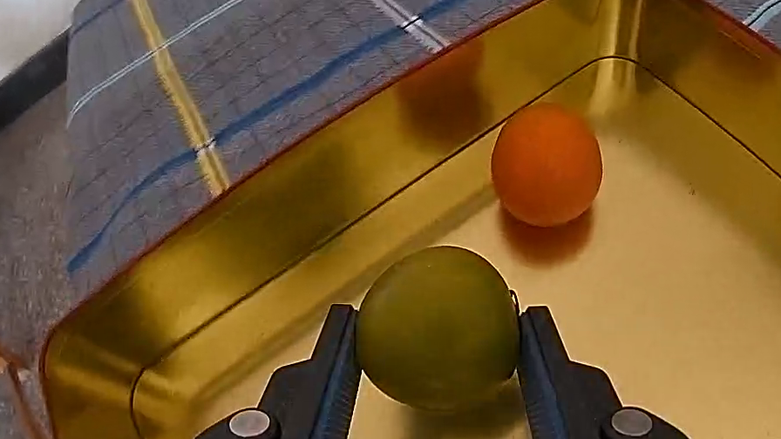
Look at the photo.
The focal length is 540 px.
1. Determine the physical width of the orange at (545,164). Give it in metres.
Close to 0.033 m.
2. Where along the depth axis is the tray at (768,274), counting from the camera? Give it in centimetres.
It's 14.7 cm away.
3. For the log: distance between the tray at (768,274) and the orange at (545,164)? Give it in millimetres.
It comes to 83 mm.
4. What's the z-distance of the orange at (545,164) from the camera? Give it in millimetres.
150 mm from the camera.
